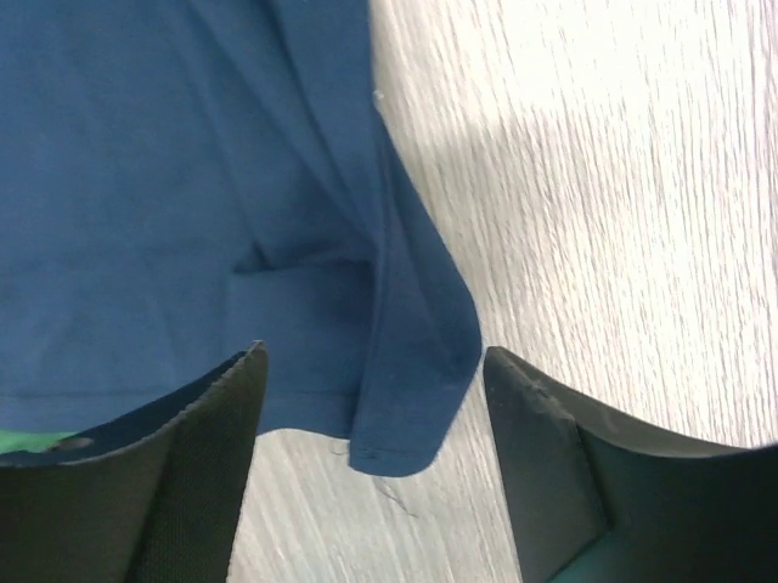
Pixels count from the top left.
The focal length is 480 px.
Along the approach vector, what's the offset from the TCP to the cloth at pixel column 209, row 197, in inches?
Approx. 4.0 inches.
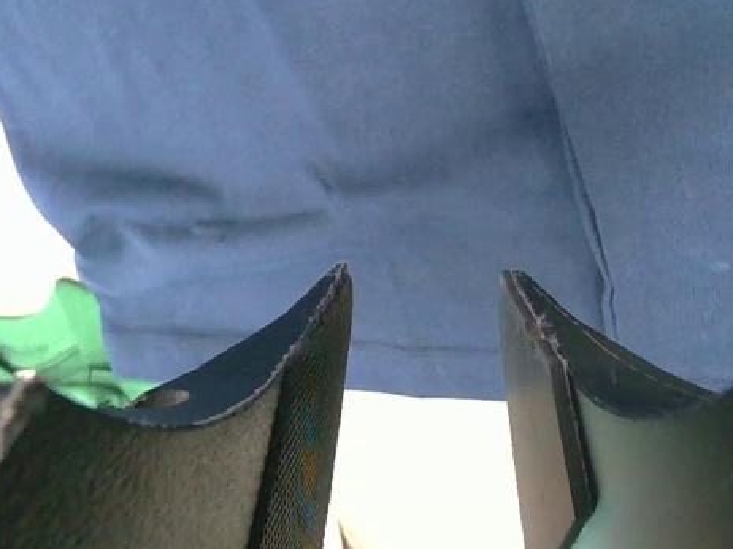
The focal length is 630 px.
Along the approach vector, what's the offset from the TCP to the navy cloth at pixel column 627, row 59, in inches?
Approx. 1.8 inches.
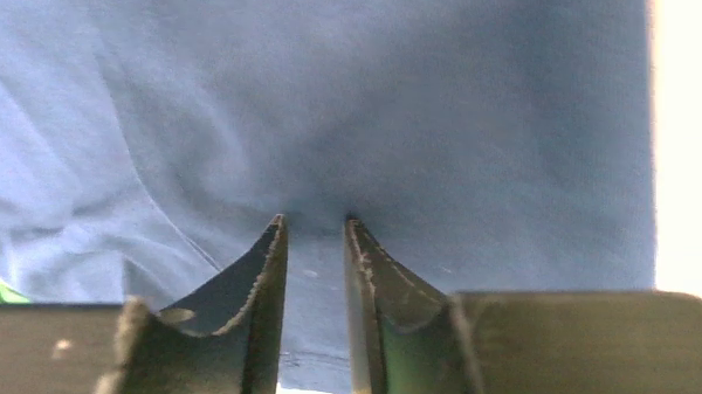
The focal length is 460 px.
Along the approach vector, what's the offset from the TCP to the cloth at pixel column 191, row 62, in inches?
Approx. 1.5 inches.
